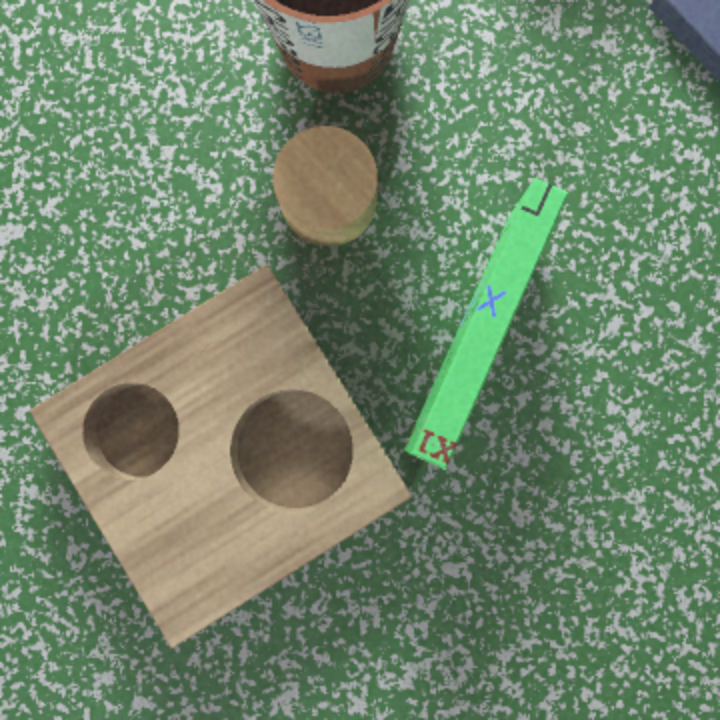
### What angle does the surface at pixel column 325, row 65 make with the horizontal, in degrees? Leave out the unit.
84

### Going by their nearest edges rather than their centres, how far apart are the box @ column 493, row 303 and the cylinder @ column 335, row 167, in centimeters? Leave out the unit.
4.7

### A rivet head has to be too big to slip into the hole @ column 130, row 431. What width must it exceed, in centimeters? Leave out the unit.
3.4

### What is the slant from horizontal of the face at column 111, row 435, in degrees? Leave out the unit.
0

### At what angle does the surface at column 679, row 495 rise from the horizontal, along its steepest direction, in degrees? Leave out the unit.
0

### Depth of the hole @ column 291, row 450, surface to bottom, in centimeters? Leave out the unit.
1.8

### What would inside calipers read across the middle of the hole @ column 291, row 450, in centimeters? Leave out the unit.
4.3

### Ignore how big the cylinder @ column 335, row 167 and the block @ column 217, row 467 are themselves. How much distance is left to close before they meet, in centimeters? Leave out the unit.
1.7

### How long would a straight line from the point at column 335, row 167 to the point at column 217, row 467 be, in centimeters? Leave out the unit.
11.3

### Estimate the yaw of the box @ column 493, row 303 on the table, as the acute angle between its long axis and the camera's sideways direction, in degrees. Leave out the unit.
66

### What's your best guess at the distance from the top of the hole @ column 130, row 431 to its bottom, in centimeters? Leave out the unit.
1.8

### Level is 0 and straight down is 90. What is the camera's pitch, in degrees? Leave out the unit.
86

